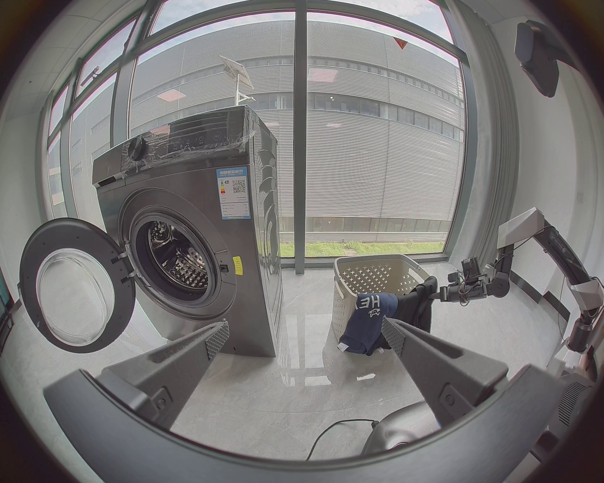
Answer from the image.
> Which of the spot at (211, 379) and the spot at (326, 131) is at the front, depth-wise? Use a full sentence.
The nearer to the camera, of the spot at (211, 379) and the spot at (326, 131), is the spot at (211, 379).
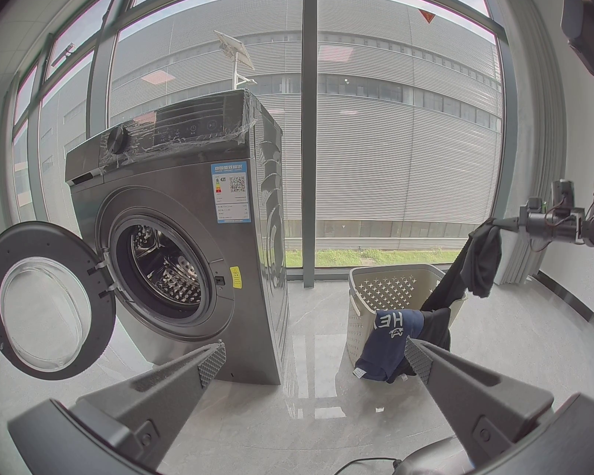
> Which of the spot at (368, 283) and the spot at (393, 182) is at the front, depth-wise? Use a full sentence.
The nearer to the camera, of the spot at (368, 283) and the spot at (393, 182), is the spot at (368, 283).
